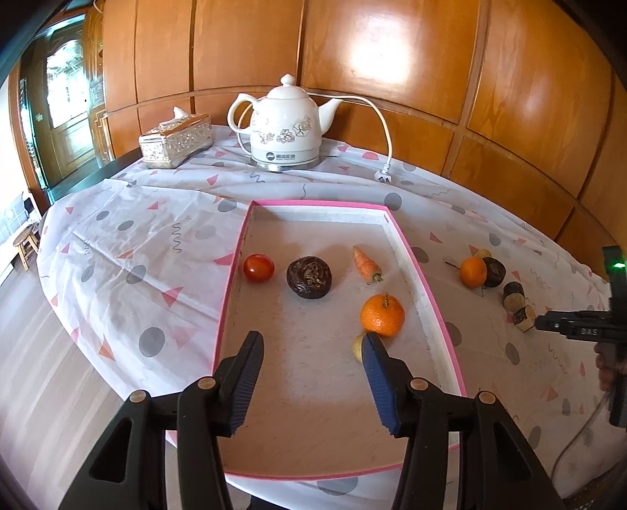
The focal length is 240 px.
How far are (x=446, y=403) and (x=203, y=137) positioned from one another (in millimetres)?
683

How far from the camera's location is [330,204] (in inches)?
12.36

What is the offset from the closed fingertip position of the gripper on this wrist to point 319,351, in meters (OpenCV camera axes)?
(0.007, 0.031, 0.067)

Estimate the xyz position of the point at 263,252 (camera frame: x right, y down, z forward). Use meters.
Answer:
(-0.057, -0.025, 0.275)

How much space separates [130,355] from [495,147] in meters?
0.715

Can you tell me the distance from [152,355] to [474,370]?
0.315m

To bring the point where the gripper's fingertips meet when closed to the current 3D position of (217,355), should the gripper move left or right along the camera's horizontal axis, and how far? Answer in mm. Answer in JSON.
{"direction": "left", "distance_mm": 69}

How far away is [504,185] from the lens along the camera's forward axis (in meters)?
0.401

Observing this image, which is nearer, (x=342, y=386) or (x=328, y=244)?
(x=342, y=386)

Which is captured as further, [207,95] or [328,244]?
[207,95]

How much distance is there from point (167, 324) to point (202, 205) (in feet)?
0.702

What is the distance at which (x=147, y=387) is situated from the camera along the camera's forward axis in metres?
0.170

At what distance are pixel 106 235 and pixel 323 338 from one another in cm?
37.9

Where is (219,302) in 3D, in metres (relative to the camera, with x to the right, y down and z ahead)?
(-0.092, 0.028, 0.225)

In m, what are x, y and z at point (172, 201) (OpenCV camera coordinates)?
(-0.243, -0.126, 0.355)

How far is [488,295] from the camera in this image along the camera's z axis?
0.889ft

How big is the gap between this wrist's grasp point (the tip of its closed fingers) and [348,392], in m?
0.079

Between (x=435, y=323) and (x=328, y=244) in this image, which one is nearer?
(x=435, y=323)

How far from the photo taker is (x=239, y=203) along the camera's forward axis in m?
0.344

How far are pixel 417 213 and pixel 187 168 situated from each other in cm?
48.5

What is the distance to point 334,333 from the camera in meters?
0.211

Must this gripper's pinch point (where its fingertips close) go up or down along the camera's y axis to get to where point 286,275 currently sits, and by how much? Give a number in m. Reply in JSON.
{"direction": "up", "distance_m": 0.032}

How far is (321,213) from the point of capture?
319mm

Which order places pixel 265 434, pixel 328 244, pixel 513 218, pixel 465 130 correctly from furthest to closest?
pixel 513 218 → pixel 465 130 → pixel 328 244 → pixel 265 434

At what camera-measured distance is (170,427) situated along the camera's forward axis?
0.197 feet

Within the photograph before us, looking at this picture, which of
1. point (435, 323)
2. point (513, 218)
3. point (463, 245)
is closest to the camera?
point (435, 323)

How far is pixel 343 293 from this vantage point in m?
0.243
